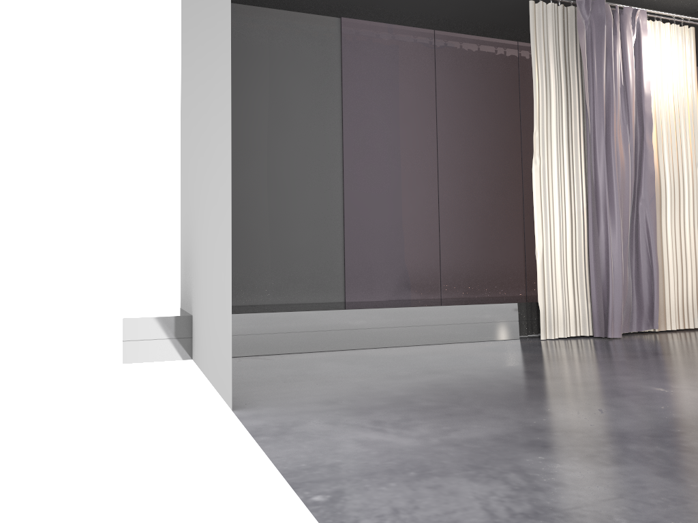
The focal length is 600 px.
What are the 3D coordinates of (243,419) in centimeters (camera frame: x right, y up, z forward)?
(-42, -75, 241)

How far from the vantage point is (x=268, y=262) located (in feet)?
17.6

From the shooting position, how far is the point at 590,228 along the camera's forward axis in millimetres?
5023

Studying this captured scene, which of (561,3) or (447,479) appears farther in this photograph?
(561,3)

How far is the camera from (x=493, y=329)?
4.93 m

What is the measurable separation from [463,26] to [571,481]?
518cm

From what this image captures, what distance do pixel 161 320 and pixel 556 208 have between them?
325 centimetres

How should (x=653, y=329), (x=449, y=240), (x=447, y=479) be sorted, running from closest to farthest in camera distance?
1. (x=447, y=479)
2. (x=653, y=329)
3. (x=449, y=240)

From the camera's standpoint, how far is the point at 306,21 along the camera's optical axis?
5642mm

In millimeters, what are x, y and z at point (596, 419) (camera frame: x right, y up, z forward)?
(950, -724, 2322)

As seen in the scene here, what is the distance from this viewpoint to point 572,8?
522 cm

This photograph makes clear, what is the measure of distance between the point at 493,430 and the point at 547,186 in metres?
3.23

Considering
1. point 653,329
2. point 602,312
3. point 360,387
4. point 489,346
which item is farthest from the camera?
point 653,329

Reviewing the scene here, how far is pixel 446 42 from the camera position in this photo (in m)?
6.13

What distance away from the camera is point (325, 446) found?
6.64 feet

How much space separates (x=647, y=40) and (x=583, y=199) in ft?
5.09

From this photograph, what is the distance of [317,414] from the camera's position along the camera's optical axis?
8.14ft

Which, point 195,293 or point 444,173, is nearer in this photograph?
point 195,293

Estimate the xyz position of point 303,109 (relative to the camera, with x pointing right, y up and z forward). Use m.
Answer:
(-0.42, 1.13, 5.58)

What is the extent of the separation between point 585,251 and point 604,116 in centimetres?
114

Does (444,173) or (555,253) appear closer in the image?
(555,253)

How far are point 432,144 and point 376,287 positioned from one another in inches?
60.2

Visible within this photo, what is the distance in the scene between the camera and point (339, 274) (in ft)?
18.3
